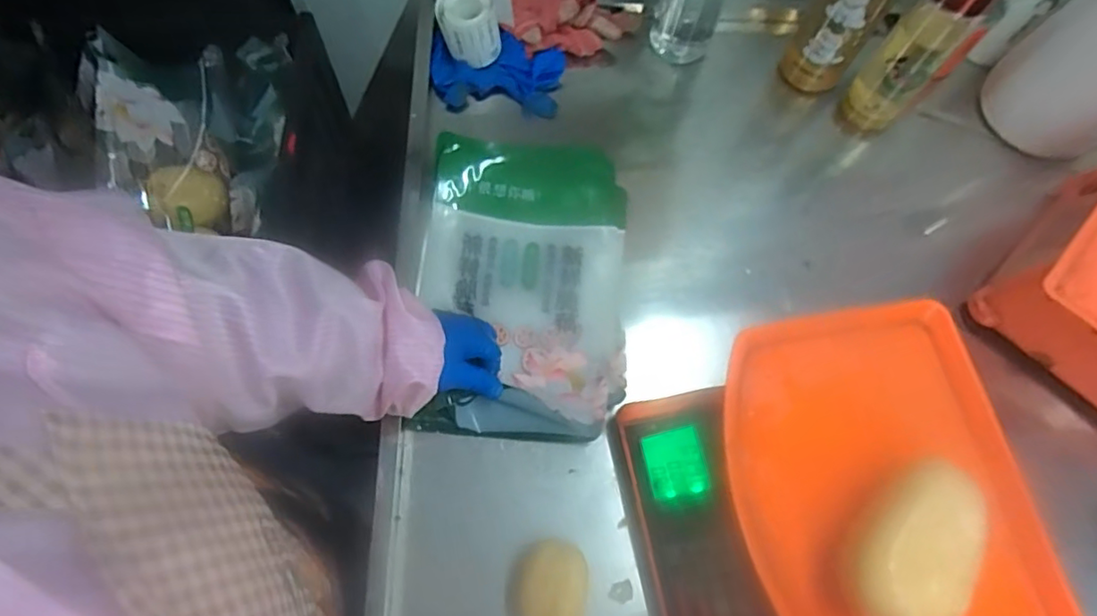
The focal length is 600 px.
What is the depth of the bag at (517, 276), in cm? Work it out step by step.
Edge pixels: (521, 147), (521, 437)
True size ≈ 29.9 cm
Size in the image = 437 - 147 = 290 px
Distance from the camera = focal length · true size / size in the image = 600 · 29.9 / 290 = 61.9 cm
